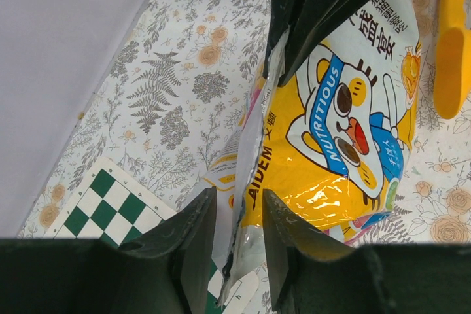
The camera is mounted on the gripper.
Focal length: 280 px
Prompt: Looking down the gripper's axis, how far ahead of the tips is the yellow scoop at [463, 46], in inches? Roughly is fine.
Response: ~9 inches

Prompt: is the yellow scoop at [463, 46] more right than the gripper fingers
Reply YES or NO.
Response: YES

